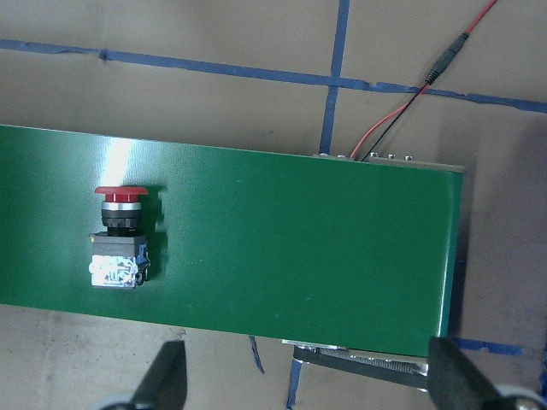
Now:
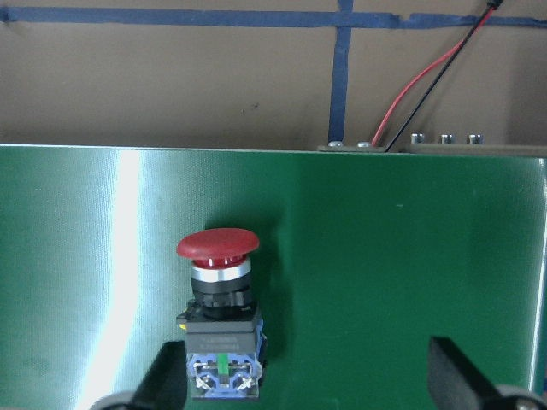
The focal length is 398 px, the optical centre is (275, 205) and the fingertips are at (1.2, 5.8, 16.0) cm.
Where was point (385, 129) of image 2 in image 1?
[356, 154]
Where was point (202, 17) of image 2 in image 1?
[240, 71]
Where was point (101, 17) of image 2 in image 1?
[171, 63]
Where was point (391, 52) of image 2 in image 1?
[363, 105]
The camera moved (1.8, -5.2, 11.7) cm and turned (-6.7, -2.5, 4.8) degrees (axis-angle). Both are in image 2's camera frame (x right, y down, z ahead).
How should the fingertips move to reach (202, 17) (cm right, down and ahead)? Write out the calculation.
Match in image 1: (240, 71)
Lens distortion: small
Without the rotation = (240, 71) rotated by (6.7, 2.5, -4.8) degrees = (243, 20)
Disparity in x = 243 − 202 = 41 px
Pixels from centre = 243 − 275 = -32 px
Depth = (focal length × move right − pixels from centre × move ahead) / disparity = (398 × 1.8 − (-32) × 11.7) / 41 = (716.4 − (-374.4)) / 41 = 1090.8 / 41 = 26.6 cm
Right of the camera = (x − centre x) × depth / focal length = (202 − 275) × 26.6 / 398 = -4.9 cm
Down from the camera = (y − centre y) × depth / focal length = (17 − 205) × 26.6 / 398 = -12.6 cm
From the fingertips = (right, down, depth) − fingertips = (-4.9, -12.6, 26.6) − (1.2, 5.8, 16.0) = (-6.1, -18.4, 10.6) cm
Would the fingertips close on that exact spot? no
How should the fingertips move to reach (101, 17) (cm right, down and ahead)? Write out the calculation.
Match in image 1: (171, 63)
Lens distortion: small
Without the rotation = (171, 63) rotated by (6.7, 2.5, -4.8) degrees = (171, 19)
Disparity in x = 171 − 101 = 70 px
Pixels from centre = 171 − 275 = -104 px
Depth = (focal length × move right − pixels from centre × move ahead) / disparity = (398 × 1.8 − (-104) × 11.7) / 70 = (716.4 − (-1216.8)) / 70 = 1933.2 / 70 = 27.6 cm
Right of the camera = (x − centre x) × depth / focal length = (101 − 275) × 27.6 / 398 = -12.1 cm
Down from the camera = (y − centre y) × depth / focal length = (17 − 205) × 27.6 / 398 = -13.0 cm
From the fingertips = (right, down, depth) − fingertips = (-12.1, -13.0, 27.6) − (1.2, 5.8, 16.0) = (-13.3, -18.8, 11.6) cm
Would the fingertips close on that exact spot? no
